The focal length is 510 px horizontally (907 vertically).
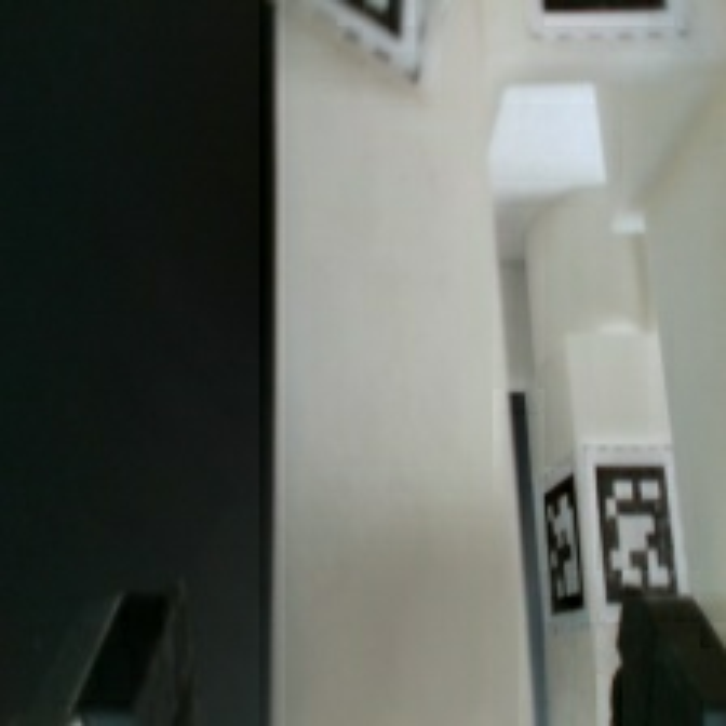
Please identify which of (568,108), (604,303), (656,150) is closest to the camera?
(656,150)

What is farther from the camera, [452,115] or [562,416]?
[562,416]

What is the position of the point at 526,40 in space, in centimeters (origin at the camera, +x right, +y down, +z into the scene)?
(2.5, -2.8, 8.1)

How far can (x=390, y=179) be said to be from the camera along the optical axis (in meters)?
0.076

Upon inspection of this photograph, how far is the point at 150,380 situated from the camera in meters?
0.182

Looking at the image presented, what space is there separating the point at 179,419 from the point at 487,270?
5.47 inches

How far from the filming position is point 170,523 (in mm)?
189

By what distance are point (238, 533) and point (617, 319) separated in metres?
0.134

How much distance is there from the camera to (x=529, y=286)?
172mm

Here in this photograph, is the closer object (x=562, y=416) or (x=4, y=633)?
(x=562, y=416)

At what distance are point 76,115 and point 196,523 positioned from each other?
88 mm

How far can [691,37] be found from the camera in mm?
81

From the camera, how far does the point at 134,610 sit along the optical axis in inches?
2.91

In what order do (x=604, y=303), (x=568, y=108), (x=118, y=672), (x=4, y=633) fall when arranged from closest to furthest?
(x=118, y=672), (x=568, y=108), (x=604, y=303), (x=4, y=633)

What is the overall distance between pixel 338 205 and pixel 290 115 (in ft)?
0.035

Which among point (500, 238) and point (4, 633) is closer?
point (500, 238)

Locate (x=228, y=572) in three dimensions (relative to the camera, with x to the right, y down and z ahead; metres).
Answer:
(-0.053, 0.046, 0.193)

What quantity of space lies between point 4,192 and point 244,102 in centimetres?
8.2

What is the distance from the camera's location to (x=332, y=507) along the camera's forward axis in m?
0.070

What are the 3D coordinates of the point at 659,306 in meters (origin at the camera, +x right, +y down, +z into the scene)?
(0.059, -0.006, 0.104)

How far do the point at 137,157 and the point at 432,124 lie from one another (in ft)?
0.423

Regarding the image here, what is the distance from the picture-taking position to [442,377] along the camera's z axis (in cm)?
7.3

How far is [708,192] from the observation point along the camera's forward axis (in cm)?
8.9
